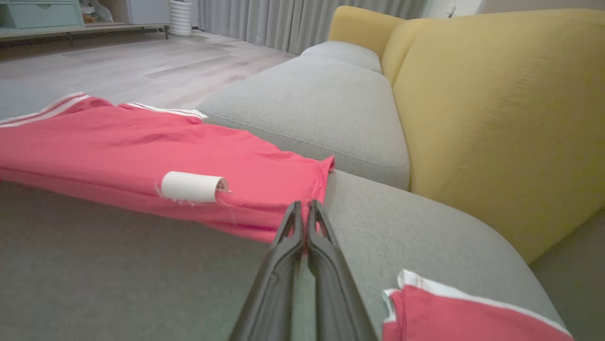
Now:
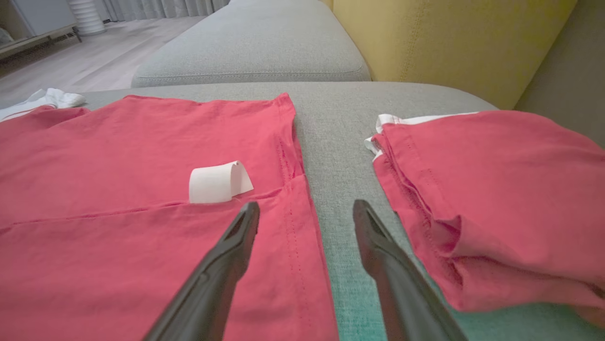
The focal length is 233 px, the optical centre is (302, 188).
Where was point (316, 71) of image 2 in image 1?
[360, 157]
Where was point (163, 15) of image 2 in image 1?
[244, 38]
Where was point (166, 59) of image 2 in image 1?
[230, 102]
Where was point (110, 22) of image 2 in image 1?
[198, 29]
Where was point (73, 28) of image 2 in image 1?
[165, 26]
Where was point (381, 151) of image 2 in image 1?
[395, 317]
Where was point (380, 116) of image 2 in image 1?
[405, 273]
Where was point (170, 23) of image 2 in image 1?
[247, 47]
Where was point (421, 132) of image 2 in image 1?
[440, 312]
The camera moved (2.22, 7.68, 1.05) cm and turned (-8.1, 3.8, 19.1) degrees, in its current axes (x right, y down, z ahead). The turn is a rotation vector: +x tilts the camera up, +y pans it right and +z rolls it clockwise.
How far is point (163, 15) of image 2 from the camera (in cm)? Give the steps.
In image 1: (244, 38)
Lens distortion: too large to triangulate
Depth by eye ≈ 288.3 cm
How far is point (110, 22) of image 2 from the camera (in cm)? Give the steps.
In image 1: (198, 29)
Lens distortion: too large to triangulate
Depth by eye ≈ 283.6 cm
